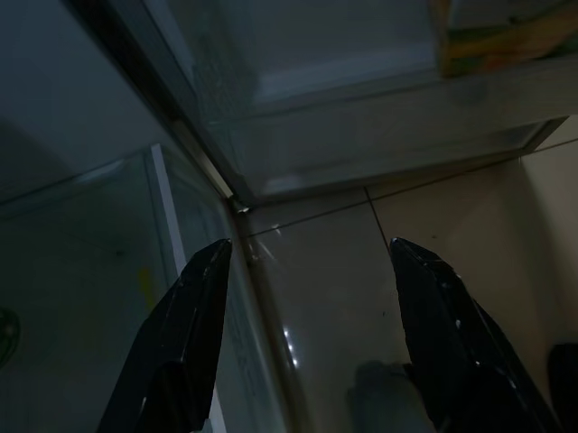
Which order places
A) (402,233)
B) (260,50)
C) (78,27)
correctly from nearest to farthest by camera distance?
(78,27) < (260,50) < (402,233)

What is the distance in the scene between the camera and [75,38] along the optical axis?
247mm

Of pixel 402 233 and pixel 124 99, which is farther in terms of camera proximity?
pixel 402 233

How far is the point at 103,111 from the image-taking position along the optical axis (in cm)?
30.7

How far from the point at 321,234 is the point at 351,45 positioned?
0.362 meters

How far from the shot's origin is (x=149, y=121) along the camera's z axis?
1.094ft

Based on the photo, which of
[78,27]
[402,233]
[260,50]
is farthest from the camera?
[402,233]

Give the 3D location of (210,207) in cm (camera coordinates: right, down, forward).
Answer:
(-11.0, -0.8, 51.2)

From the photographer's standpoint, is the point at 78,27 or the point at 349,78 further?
the point at 349,78

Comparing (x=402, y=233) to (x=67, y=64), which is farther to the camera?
(x=402, y=233)

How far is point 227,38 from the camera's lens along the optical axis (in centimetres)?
29.6

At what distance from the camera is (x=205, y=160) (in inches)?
17.32

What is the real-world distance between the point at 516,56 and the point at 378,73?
112mm

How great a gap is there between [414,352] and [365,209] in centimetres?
56.0

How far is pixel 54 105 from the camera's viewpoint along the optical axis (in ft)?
0.943

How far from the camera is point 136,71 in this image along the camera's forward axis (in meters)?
0.288

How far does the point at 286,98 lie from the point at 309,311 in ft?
1.201

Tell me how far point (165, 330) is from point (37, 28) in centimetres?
25.3

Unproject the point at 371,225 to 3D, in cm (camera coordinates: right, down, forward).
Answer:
(14.0, 2.1, 63.4)

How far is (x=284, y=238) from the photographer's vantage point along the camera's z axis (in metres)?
0.639

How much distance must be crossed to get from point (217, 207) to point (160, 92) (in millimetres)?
257

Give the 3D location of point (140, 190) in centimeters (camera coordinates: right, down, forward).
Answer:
(-15.5, -2.3, 38.1)

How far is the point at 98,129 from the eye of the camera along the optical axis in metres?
0.324
